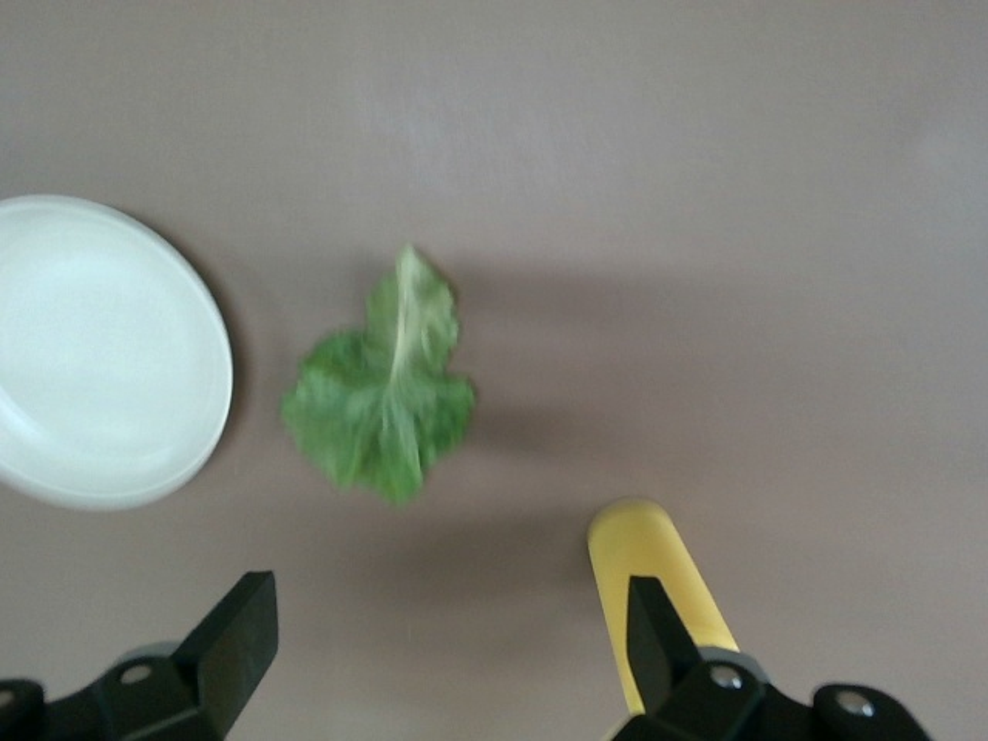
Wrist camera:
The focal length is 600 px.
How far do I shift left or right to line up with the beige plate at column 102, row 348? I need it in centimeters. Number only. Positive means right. -24.7
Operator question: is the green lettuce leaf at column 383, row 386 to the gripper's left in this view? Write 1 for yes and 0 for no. 1
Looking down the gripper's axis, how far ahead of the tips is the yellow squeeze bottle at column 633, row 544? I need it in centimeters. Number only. 21.5
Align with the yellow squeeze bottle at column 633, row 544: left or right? right
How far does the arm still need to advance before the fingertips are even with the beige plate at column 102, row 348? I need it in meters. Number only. 0.235
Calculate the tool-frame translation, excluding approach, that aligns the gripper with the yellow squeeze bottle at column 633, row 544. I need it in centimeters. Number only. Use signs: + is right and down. 10.1, 7.7
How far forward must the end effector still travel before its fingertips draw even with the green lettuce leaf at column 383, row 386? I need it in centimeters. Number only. 24.1
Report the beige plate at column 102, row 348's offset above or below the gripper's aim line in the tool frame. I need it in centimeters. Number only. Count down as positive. -5.0
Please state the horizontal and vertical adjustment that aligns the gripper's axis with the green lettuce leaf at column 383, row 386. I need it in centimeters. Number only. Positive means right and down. -6.3, -2.3
